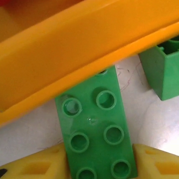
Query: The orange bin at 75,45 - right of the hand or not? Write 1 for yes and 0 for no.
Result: 0
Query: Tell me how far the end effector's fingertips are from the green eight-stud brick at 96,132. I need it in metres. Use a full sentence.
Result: Distance from the claw tips to the green eight-stud brick at 96,132 is estimated at 0.023m.
